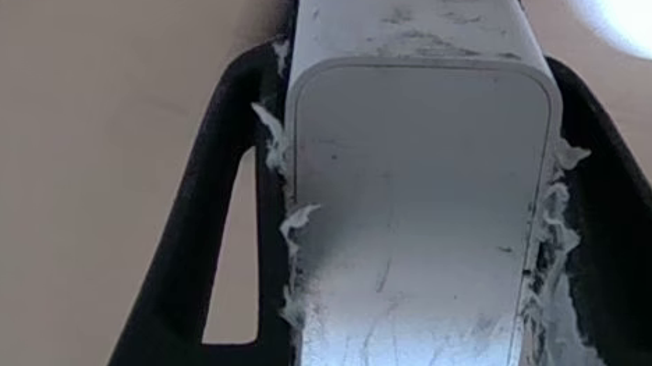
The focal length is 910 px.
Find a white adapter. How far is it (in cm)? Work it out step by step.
Location: (422, 113)
Opposite edges: (293, 202), (536, 224)
Size in pixels = sqrt((536 - 293)^2 + (224 - 202)^2) = 244 px
Physical size: about 2.7 cm
Distance = focal length * physical size / size in pixels = 910 * 2.7 / 244 = 10.1 cm
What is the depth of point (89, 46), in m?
0.307
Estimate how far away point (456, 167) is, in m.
0.099
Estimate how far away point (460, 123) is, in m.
0.097
